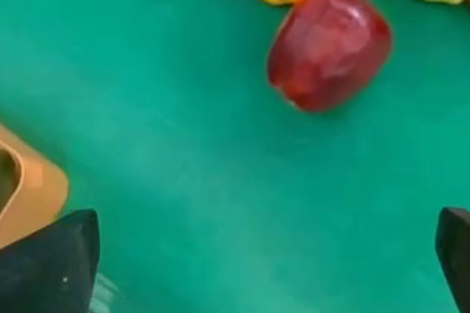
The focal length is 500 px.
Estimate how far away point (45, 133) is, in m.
0.402
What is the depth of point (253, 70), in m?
0.365
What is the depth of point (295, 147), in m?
0.346
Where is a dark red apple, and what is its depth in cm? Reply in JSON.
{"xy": [327, 48], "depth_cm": 29.1}
